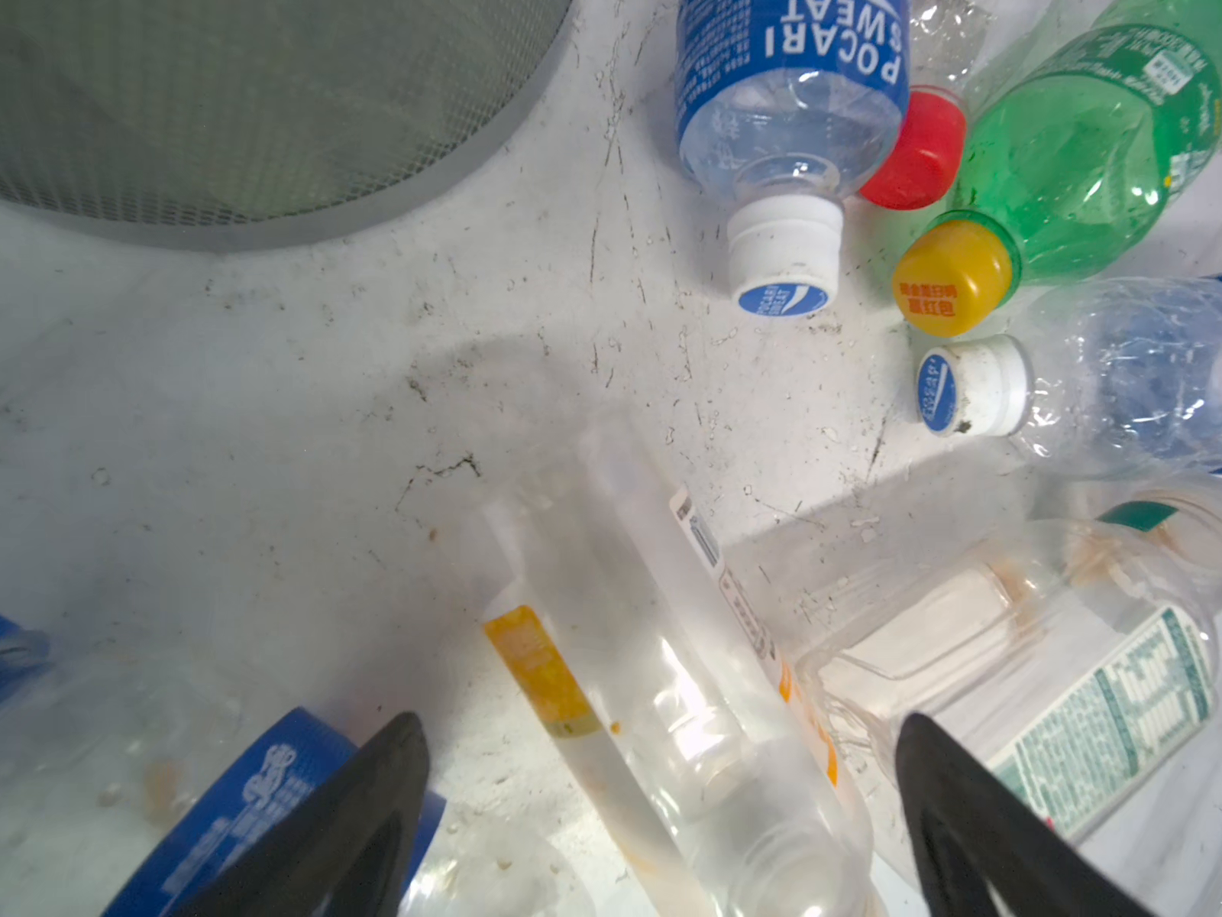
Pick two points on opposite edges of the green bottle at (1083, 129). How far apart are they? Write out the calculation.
True size ≈ 5.6 cm
Opposite edges: (1034, 71), (1157, 218)
Size in the image = √((1157 - 1034)² + (218 - 71)²) = 192 px
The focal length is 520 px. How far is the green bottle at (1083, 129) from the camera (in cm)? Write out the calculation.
Depth = focal length × true size / size in the image = 520 × 5.6 / 192 = 15.2 cm
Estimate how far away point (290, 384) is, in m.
0.144
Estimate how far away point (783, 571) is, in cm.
17.5
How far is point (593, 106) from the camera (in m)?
0.169
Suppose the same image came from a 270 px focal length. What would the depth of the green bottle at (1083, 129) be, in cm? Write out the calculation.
Depth = focal length × true size / size in the image = 270 × 5.6 / 192 = 7.9 cm
